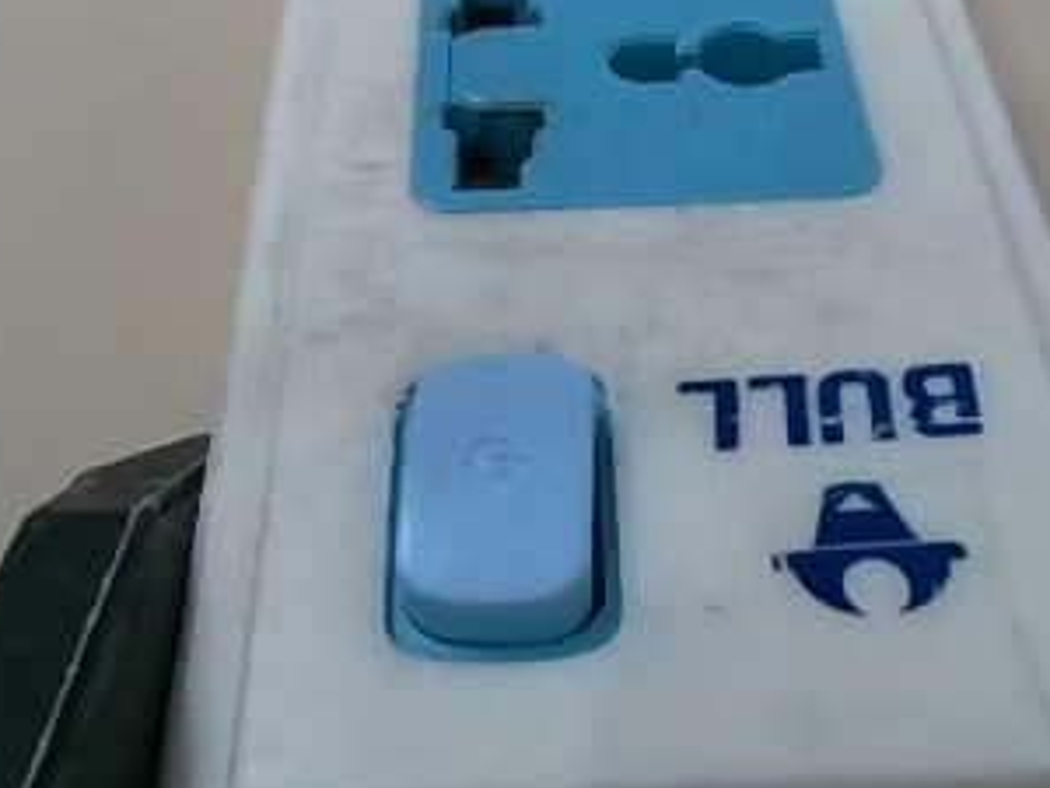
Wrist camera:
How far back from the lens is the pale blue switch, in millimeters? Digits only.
72

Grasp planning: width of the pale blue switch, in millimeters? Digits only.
10

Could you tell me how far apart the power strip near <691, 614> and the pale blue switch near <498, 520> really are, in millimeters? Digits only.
11

